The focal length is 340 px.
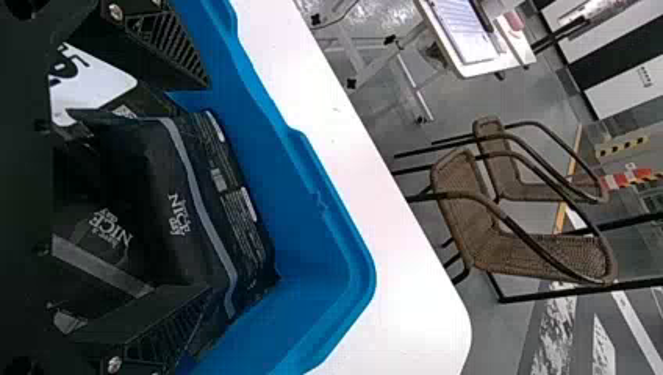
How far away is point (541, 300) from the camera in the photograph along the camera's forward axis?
8.084 feet

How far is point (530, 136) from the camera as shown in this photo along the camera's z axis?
4.075m

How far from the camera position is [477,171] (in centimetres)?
140.5

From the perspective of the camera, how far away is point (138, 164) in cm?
16.6

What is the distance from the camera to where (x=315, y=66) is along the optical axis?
0.395 m

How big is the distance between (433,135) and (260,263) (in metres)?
2.200

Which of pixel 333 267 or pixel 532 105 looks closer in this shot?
pixel 333 267

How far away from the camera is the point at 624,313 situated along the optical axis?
3.713m

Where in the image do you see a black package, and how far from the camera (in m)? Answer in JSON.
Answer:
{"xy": [157, 188], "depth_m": 0.168}

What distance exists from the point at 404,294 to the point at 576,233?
1.680 metres

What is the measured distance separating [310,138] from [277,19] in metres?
0.147

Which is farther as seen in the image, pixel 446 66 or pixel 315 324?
pixel 446 66

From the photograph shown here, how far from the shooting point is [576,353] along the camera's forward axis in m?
2.510

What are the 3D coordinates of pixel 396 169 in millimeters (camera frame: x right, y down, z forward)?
(322, -89, 1838)

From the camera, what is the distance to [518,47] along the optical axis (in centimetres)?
147.7

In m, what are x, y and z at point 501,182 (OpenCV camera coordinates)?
(0.773, -0.018, 1.592)

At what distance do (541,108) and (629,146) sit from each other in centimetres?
238.6
